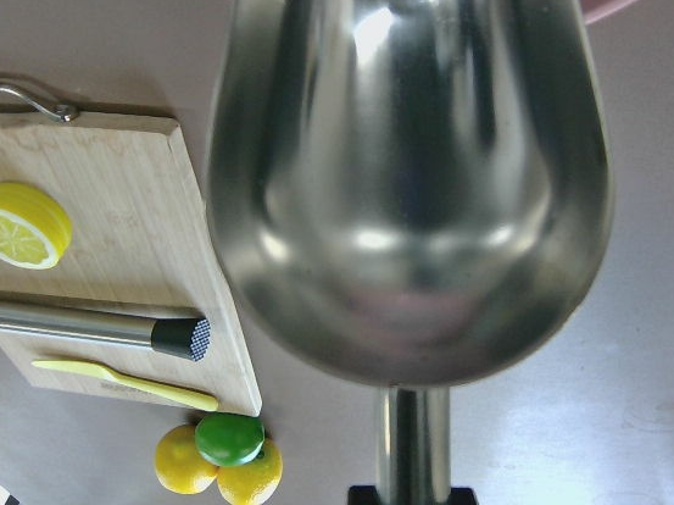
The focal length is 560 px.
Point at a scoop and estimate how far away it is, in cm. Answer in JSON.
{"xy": [411, 193], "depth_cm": 12.9}
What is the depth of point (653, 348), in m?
0.402
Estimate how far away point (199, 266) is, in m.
0.391
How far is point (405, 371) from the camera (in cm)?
12.6
